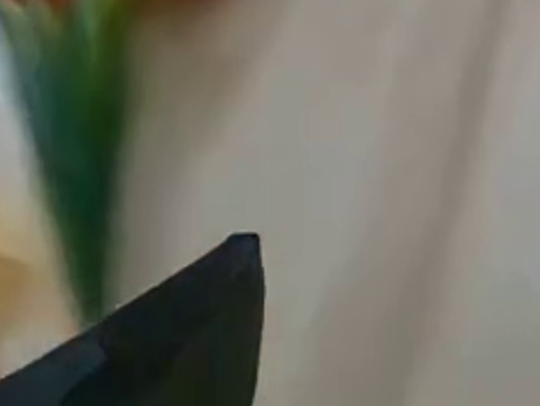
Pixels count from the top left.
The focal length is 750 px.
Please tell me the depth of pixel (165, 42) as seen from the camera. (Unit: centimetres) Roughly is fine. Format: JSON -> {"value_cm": 29}
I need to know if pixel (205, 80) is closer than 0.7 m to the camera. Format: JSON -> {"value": true}
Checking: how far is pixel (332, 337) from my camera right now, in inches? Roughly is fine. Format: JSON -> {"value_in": 10}
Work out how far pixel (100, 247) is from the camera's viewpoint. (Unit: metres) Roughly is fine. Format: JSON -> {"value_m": 0.28}
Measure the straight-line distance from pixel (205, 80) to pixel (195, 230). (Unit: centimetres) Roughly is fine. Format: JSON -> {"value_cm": 6}
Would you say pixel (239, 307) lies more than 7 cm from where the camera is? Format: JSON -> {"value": true}
